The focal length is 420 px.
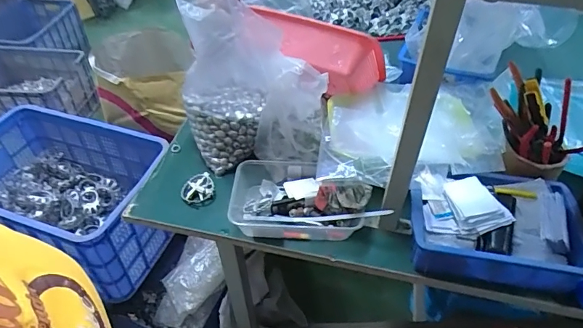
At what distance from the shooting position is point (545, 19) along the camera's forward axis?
1.034 m

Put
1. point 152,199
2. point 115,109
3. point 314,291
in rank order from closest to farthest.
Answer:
point 152,199 → point 115,109 → point 314,291

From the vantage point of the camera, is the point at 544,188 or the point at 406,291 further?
the point at 406,291

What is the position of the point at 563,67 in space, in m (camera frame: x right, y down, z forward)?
(0.699, -0.248, 1.107)

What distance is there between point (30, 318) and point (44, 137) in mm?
1358

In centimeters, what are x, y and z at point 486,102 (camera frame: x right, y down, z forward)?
(37.9, -12.0, 83.3)

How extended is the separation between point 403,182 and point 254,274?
2.482 ft

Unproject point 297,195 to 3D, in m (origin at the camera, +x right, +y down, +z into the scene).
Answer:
(0.010, 0.055, 0.735)

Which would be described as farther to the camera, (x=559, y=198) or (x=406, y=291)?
(x=406, y=291)

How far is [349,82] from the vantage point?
33.73 inches

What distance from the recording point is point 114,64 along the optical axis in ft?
4.995

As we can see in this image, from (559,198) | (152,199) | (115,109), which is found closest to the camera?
(559,198)

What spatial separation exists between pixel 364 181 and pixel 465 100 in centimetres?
31.6

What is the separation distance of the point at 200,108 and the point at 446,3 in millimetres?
500

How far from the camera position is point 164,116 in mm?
1288

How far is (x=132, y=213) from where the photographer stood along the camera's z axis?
74.2 centimetres

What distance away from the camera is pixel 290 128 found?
803 millimetres

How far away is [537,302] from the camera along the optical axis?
24.42 inches

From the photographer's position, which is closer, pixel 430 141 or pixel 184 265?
pixel 430 141

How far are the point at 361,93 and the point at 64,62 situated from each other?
218.0cm

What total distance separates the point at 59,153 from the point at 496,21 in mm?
1290

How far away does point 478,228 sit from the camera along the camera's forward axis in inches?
24.58

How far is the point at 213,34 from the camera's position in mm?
724
